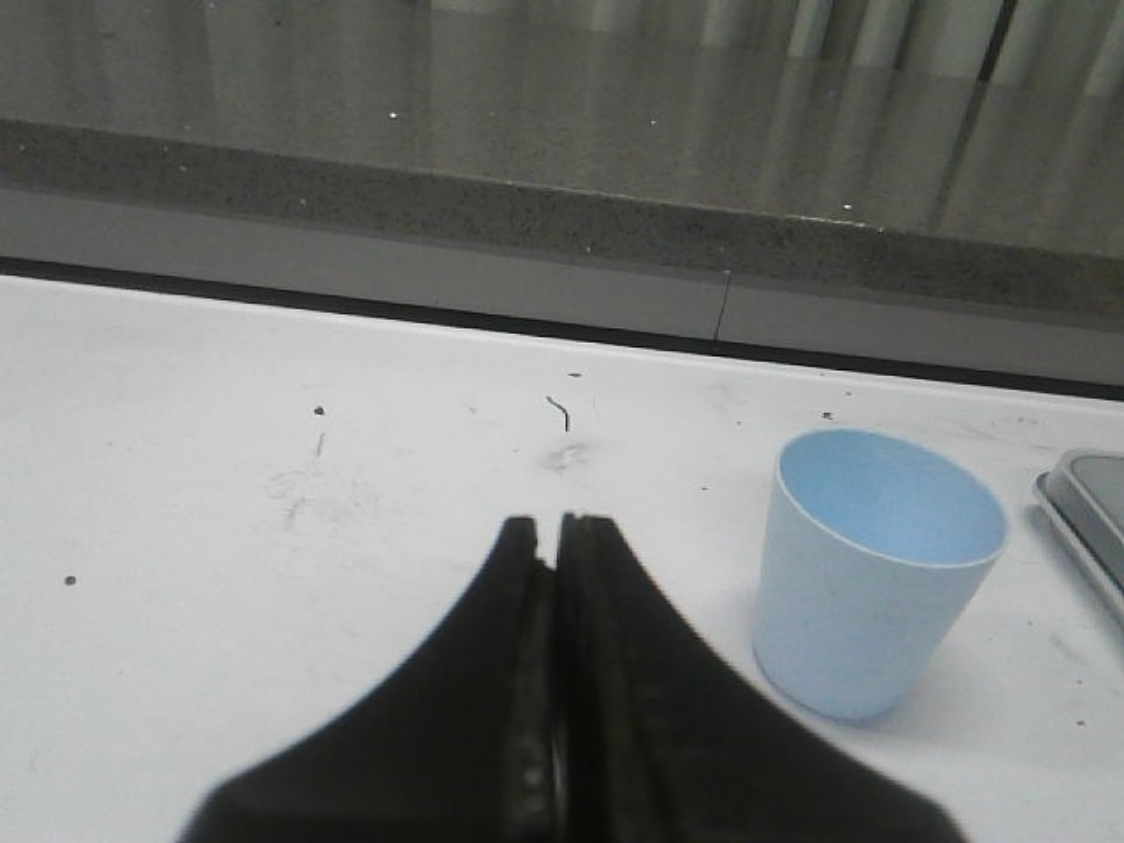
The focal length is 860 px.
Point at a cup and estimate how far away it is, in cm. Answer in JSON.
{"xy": [873, 571], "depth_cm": 26.5}
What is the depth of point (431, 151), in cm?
52.5
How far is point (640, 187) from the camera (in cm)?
51.4
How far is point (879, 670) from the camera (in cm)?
29.2
